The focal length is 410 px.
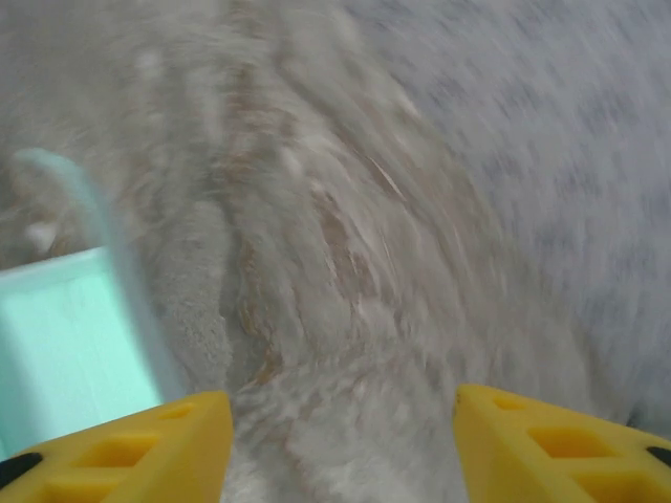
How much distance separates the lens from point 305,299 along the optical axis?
38.2 centimetres

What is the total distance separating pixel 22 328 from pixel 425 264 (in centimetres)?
36.4

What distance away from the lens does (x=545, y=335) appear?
515 mm

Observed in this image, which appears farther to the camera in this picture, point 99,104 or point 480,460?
point 99,104

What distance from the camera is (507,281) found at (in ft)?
1.675

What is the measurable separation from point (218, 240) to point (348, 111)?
21.7cm

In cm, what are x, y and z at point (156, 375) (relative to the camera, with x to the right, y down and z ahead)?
(-13.7, 9.4, 31.0)

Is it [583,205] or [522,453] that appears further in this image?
[583,205]

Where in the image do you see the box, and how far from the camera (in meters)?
(63,346), 0.287 meters

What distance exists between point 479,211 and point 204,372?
37.6 cm

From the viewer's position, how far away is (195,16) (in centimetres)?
40.7

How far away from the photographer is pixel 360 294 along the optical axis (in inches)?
16.13

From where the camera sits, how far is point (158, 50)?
1.246 ft

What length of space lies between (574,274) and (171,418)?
1.863 ft

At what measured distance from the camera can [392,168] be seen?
472mm

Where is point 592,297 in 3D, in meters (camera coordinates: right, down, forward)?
(0.336, 0.059, 0.533)

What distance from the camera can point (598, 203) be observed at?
1.501 ft

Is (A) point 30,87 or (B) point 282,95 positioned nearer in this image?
(A) point 30,87
